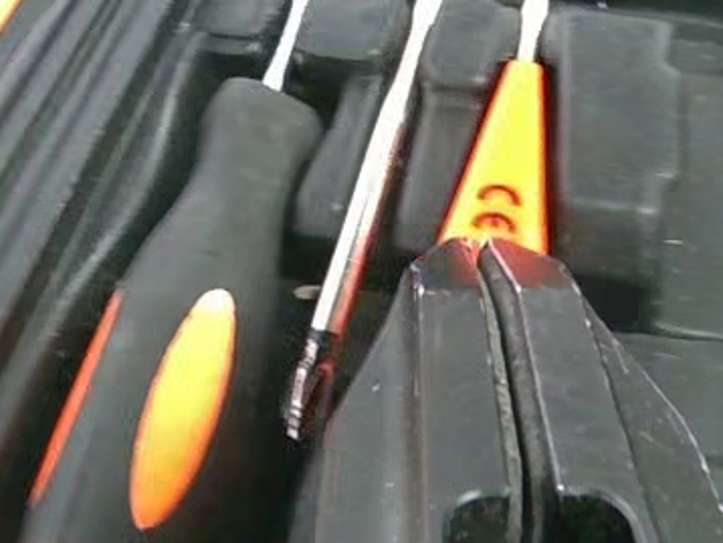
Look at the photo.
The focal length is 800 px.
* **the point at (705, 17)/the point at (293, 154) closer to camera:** The point at (293, 154).
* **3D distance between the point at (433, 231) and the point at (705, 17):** 8 centimeters.
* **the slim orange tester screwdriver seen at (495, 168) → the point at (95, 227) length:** 6 centimeters.
